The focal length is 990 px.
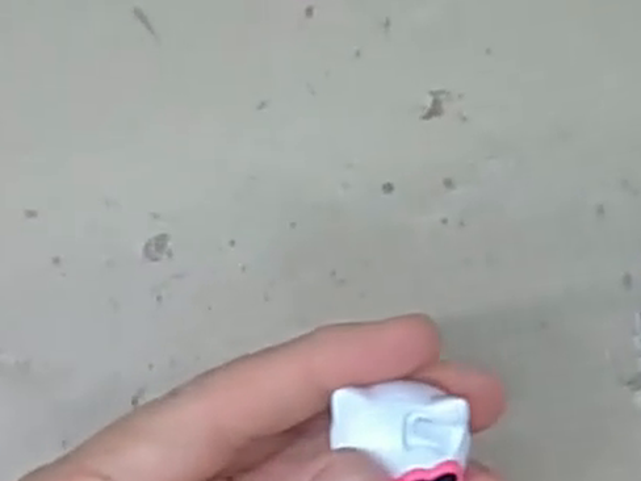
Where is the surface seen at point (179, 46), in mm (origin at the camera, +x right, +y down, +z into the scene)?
(-38, -52, 266)

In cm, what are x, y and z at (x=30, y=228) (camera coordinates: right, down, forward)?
(-7.5, -0.3, 25.9)

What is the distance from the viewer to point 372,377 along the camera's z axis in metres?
0.184

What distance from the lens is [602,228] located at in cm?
25.4

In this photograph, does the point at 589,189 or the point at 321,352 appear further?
the point at 589,189

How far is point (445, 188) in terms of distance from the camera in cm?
25.6

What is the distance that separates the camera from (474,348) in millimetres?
251

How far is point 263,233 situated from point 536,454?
8.9cm

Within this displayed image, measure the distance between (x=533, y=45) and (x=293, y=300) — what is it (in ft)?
0.309

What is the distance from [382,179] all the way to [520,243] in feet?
0.129

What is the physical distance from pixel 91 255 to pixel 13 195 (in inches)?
1.03

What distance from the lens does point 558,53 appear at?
263 mm

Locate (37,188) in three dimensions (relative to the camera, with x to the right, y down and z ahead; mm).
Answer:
(-74, -14, 261)

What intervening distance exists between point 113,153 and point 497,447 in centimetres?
12.5

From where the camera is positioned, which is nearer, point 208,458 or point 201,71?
point 208,458

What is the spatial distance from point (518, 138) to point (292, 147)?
0.060 m

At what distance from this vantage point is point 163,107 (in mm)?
263

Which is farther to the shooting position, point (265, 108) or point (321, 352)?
point (265, 108)

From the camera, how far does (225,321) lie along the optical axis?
25.3 cm

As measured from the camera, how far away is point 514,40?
26.3 centimetres

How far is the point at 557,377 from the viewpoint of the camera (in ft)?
0.821
